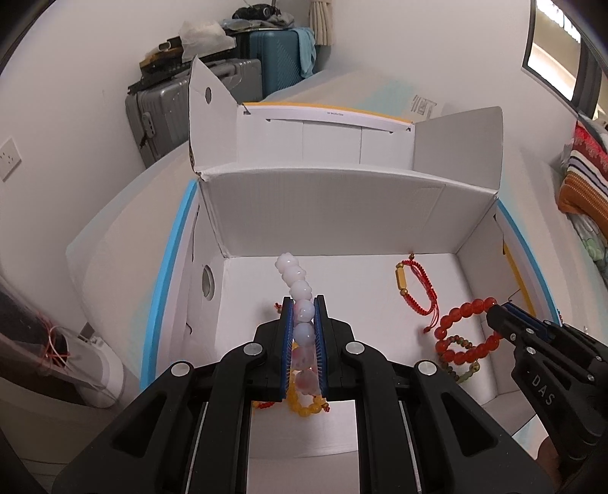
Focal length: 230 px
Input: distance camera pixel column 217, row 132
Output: Approx. 0.23 metres.
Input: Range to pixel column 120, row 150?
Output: Approx. 0.55 metres.
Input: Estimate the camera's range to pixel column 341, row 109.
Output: Approx. 0.37 metres.
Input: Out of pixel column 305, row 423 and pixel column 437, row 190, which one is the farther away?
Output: Pixel column 437, row 190.
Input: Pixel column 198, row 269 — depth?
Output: Approx. 0.18 metres.
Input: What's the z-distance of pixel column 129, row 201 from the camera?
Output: Approx. 0.32 metres.
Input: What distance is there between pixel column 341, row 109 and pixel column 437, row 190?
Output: Approx. 0.26 metres.
